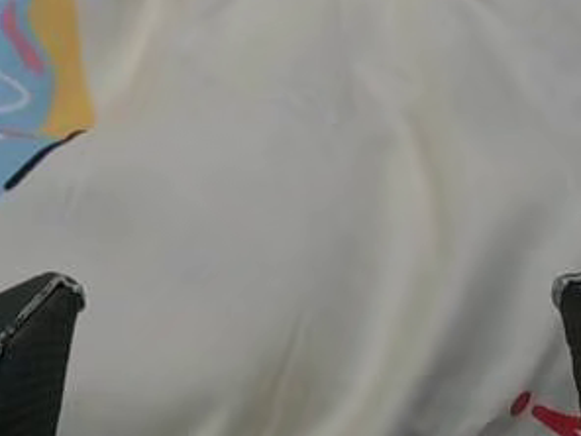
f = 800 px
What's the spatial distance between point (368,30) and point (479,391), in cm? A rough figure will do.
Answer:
14 cm
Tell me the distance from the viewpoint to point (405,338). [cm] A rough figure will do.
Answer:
23 cm
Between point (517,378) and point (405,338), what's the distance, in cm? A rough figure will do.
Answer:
3 cm
